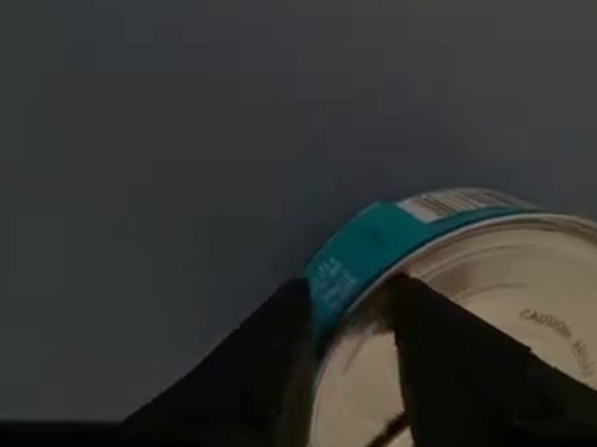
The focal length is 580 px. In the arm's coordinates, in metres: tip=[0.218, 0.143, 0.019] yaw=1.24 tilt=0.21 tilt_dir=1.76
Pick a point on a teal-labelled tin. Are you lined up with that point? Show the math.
Teal-labelled tin: at (397, 227)
Going straight down, the gripper lands at: (357, 296)
Gap right in the picture: about 0.010 m
Gap up in the picture: about 0.011 m
Picture right, in the arm's axes = (cos(yaw), sin(yaw)) = (cos(1.24), sin(1.24)) = (0.325, 0.946)
Picture up, in the arm's axes = (-sin(yaw), cos(yaw)) = (-0.946, 0.325)
Move = gap right * picture right + gap up * picture up = 0.010 * (0.325, 0.946) + 0.011 * (-0.946, 0.325) = (-0.007, 0.013) m
Target = tip + move = (0.218, 0.143) + (-0.007, 0.013) = (0.211, 0.156) m
Distance to move = sqrt((-0.007)^2 + 0.013^2) = 0.015 m
Lined up (within 0.02 m)? 0.015 < 0.02, so yes
